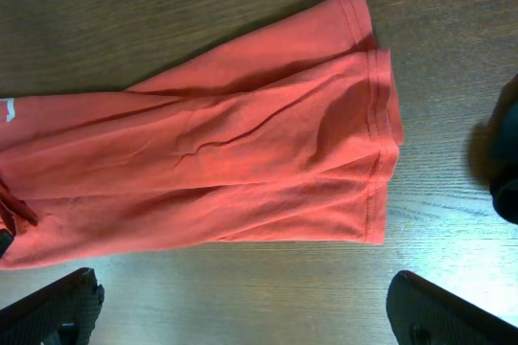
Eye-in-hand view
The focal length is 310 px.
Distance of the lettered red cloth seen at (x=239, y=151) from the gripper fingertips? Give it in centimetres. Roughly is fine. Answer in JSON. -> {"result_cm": 16}
